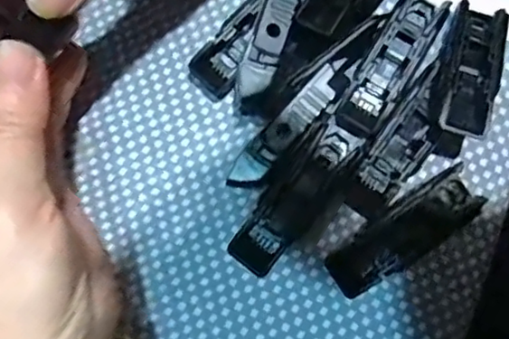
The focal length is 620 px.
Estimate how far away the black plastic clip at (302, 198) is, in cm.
25.0
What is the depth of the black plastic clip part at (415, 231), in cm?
24.7
